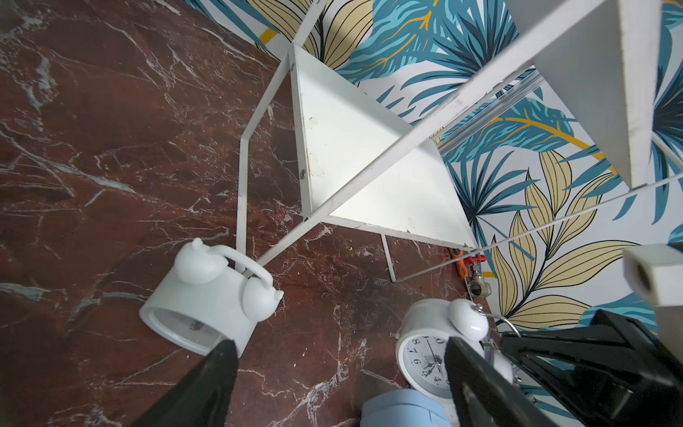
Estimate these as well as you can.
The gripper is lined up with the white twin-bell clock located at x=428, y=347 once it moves 8.9 centimetres right and 13.6 centimetres down.
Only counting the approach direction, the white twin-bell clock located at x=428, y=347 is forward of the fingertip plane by 9.6 centimetres.
